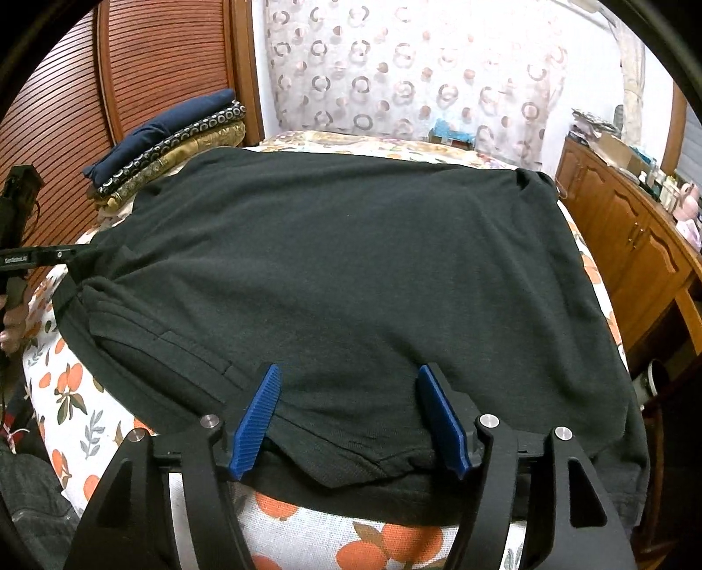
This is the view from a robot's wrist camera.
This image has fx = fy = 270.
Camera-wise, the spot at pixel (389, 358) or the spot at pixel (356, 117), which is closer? It's the spot at pixel (389, 358).
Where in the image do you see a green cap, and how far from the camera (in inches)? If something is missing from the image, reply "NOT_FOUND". NOT_FOUND
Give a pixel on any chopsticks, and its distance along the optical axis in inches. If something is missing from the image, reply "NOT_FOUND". NOT_FOUND
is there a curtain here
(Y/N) Y
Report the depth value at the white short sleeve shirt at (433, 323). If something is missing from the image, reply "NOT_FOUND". NOT_FOUND
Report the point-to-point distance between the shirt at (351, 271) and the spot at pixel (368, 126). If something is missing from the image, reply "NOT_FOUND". 85.7 inches
